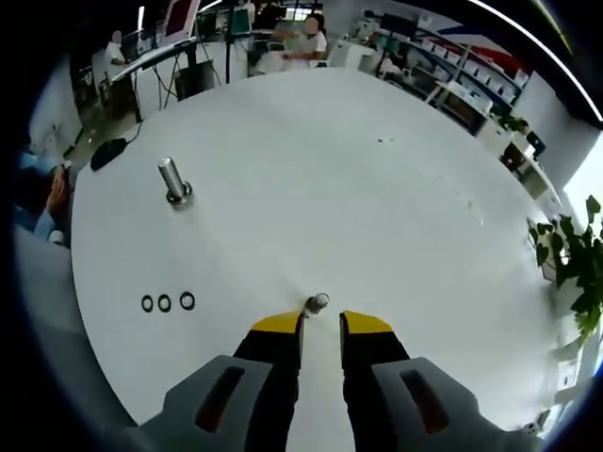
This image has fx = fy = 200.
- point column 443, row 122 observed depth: 0.549 meters
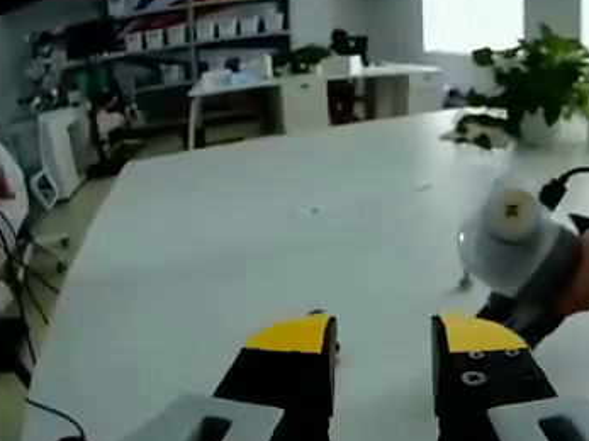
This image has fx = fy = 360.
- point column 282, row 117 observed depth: 3.175 meters
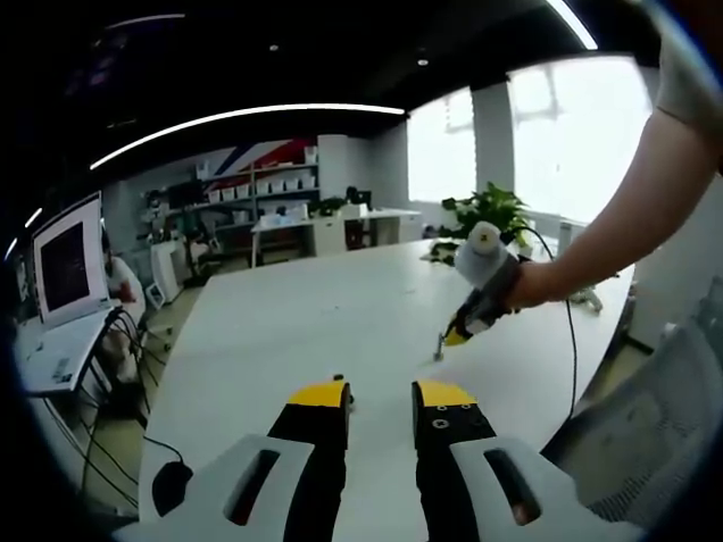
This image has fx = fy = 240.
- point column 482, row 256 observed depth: 0.260 meters
